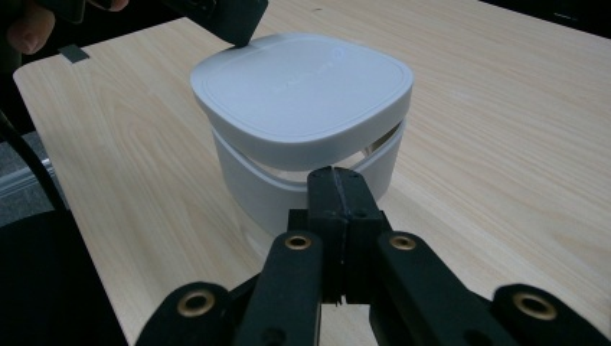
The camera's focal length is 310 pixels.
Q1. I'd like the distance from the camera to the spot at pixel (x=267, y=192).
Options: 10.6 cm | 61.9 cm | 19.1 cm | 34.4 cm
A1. 10.6 cm

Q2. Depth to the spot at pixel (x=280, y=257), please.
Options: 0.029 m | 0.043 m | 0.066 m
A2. 0.066 m

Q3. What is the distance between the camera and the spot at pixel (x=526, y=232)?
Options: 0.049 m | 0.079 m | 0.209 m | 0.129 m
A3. 0.209 m

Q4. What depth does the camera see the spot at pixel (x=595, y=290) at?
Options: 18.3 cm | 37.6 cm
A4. 18.3 cm

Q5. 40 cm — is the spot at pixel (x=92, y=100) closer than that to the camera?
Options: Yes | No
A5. Yes

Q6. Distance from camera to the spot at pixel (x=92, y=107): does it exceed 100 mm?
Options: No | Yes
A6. Yes

